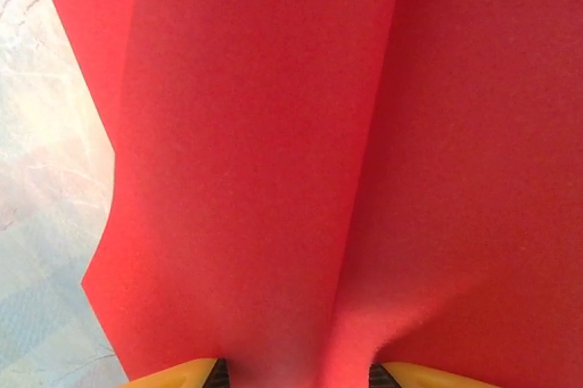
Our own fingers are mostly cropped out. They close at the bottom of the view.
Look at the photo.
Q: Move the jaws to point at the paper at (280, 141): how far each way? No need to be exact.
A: 0 centimetres left and 5 centimetres up
